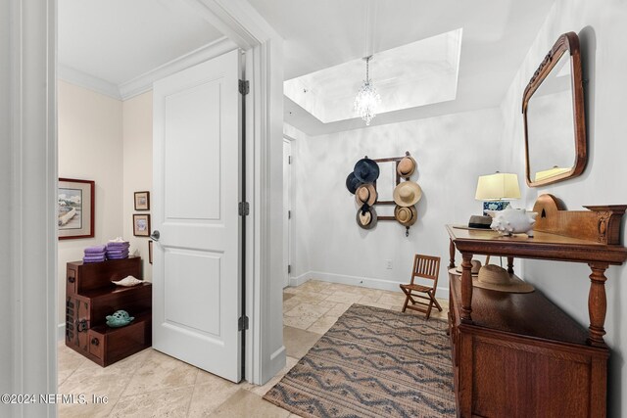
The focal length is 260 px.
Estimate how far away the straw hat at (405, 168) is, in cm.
337.9
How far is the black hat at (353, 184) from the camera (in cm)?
377.7
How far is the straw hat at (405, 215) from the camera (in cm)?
336.3
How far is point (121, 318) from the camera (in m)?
2.027
